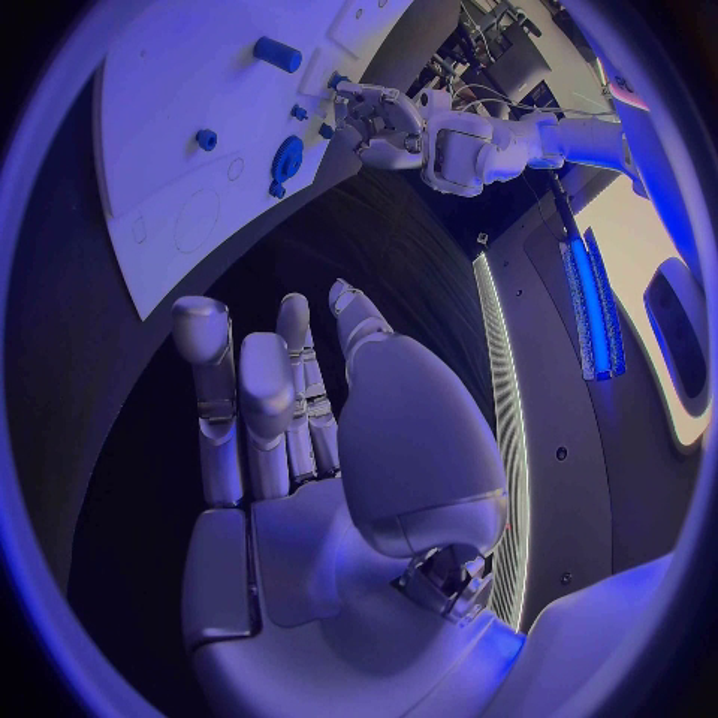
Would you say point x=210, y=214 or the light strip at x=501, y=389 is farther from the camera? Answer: the light strip at x=501, y=389
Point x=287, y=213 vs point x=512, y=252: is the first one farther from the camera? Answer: no
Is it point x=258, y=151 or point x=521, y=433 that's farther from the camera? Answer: point x=521, y=433
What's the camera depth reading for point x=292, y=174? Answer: 24.4 cm
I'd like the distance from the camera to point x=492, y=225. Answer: 212.7 cm
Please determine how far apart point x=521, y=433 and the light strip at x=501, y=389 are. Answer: 34.8 cm
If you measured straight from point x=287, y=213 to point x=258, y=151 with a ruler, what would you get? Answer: 22.4 cm
